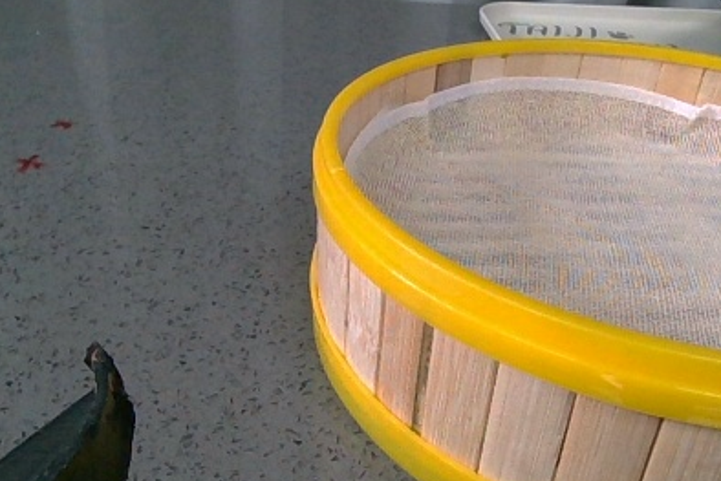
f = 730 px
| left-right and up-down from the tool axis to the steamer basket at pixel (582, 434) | 3.9 cm to the right; 4.5 cm down |
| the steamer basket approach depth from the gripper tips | 4.1 cm |
